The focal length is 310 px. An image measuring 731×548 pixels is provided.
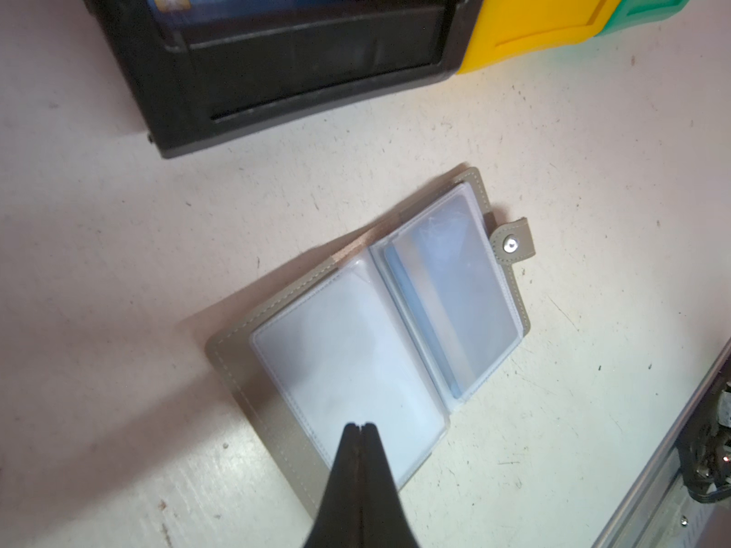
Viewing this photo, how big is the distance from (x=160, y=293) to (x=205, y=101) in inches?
2.50

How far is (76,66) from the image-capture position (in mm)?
93

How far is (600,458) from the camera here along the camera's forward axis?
24.9 centimetres

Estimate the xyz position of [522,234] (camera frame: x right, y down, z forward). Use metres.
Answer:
(0.088, -0.021, 0.174)

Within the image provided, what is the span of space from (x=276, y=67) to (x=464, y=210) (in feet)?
0.35

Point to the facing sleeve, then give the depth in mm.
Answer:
(344, 360), 135 mm

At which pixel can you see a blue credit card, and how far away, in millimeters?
[448, 312], 154 millimeters

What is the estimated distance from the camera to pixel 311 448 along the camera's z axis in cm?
13.3

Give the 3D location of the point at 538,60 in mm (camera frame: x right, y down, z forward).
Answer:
(113, -131, 202)

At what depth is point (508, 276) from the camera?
7.20 inches

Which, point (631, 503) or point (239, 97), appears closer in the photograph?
point (239, 97)

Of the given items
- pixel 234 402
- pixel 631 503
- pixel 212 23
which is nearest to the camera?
pixel 212 23

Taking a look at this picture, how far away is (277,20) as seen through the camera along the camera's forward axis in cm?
8.0

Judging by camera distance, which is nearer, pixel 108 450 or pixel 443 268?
pixel 108 450

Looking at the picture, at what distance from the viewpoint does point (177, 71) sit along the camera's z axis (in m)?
0.07

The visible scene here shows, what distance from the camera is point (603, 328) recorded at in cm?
24.7

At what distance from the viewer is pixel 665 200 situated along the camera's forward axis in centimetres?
29.3

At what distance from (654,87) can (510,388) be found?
0.29 m

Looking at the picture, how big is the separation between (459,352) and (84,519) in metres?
0.16
